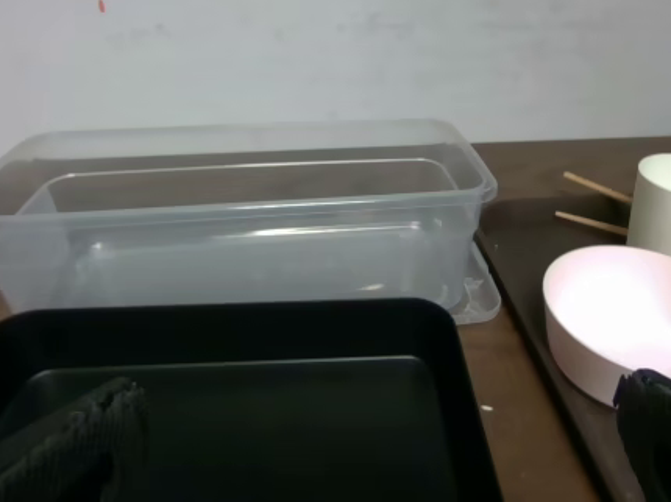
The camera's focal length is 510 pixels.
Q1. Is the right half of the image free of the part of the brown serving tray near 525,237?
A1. no

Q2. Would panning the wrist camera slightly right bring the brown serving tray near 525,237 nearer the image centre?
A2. yes

